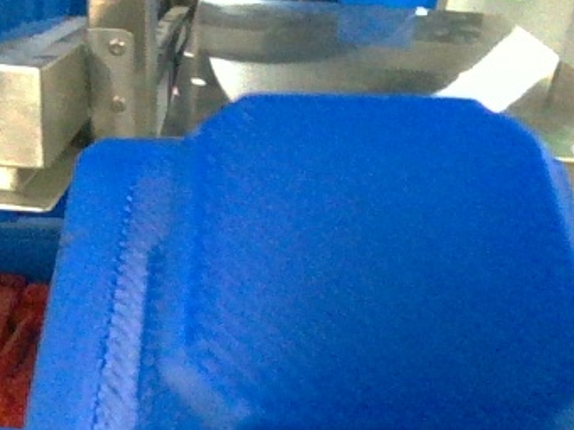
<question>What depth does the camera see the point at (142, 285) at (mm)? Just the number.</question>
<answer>72</answer>
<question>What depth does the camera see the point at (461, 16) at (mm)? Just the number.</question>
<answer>1228</answer>
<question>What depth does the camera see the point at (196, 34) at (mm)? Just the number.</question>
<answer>1003</answer>
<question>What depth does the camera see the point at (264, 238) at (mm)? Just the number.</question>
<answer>65</answer>
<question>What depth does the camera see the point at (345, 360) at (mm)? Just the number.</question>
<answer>56</answer>
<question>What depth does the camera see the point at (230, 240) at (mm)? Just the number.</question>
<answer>64</answer>
